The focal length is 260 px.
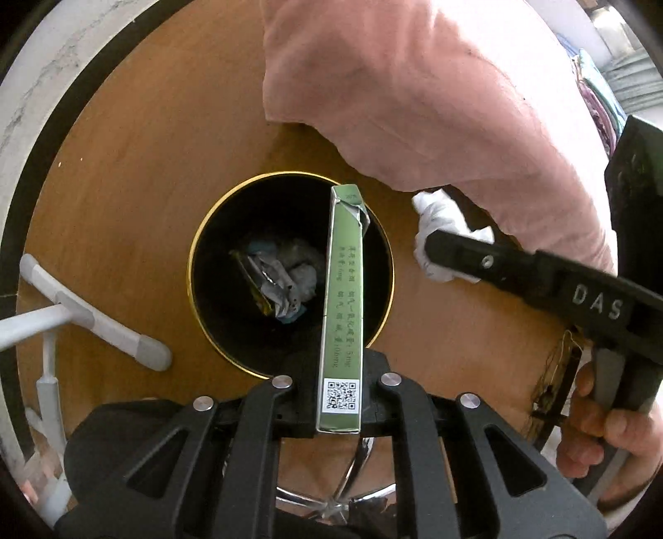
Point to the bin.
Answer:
(216, 232)

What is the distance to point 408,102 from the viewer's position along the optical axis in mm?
202

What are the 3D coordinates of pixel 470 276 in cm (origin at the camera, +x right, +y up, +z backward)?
(6.7, -0.3, -11.1)

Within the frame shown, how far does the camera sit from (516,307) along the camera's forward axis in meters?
0.71

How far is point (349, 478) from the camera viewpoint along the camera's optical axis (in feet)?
1.71

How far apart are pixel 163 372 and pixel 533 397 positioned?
1.25 m

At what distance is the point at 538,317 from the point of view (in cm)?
70.4

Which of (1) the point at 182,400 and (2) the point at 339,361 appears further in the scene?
(1) the point at 182,400

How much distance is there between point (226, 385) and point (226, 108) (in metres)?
0.61

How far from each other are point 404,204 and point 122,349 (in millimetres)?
705

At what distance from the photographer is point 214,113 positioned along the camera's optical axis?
1.459 ft

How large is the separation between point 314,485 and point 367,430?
0.69 meters

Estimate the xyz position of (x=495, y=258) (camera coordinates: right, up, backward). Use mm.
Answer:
(72, 5, -95)

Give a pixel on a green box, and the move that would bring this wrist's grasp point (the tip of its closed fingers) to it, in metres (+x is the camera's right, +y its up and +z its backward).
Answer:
(342, 299), offset (0.004, 0.026, 0.050)

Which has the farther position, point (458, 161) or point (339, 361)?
point (458, 161)

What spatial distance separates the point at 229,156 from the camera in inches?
18.20

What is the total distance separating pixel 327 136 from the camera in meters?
0.34

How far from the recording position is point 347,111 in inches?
10.32

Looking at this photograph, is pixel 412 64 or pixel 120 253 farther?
pixel 120 253
